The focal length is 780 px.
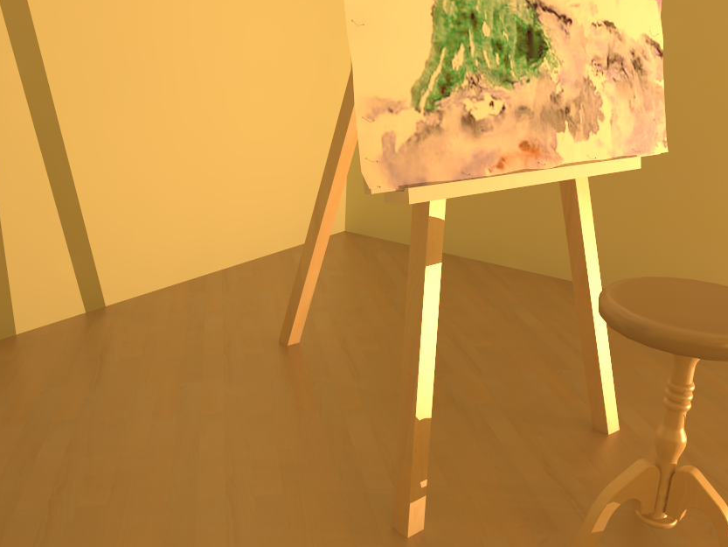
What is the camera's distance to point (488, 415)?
86.1 inches

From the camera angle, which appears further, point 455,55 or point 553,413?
point 553,413

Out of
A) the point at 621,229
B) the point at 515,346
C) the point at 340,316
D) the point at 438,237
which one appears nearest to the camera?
the point at 438,237

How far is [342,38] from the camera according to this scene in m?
3.69

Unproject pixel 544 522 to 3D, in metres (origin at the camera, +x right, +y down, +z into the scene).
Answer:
(0.40, 0.55, 1.72)

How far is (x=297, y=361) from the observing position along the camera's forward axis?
2.47 metres

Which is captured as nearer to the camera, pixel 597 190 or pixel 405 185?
pixel 405 185

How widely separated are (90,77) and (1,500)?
4.85 ft

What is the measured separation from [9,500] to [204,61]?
6.12 feet

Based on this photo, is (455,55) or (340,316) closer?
(455,55)

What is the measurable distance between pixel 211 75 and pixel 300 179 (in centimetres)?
75

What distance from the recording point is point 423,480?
1.67 m

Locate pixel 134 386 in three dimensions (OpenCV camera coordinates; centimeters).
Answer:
(-67, 33, 225)

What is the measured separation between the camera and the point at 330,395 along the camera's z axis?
7.41 ft

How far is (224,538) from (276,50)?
2.29m

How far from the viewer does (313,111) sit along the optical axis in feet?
11.9

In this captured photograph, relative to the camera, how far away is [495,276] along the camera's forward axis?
11.2 ft

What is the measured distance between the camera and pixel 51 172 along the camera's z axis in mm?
2548

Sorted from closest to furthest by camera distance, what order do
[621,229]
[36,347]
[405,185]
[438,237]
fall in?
1. [405,185]
2. [438,237]
3. [36,347]
4. [621,229]

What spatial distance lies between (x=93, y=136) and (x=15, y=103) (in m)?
0.31

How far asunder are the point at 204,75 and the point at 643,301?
2.06 meters

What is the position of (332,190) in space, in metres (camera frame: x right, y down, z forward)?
(-0.09, -0.24, 2.27)

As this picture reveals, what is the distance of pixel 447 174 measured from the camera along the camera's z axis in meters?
1.54
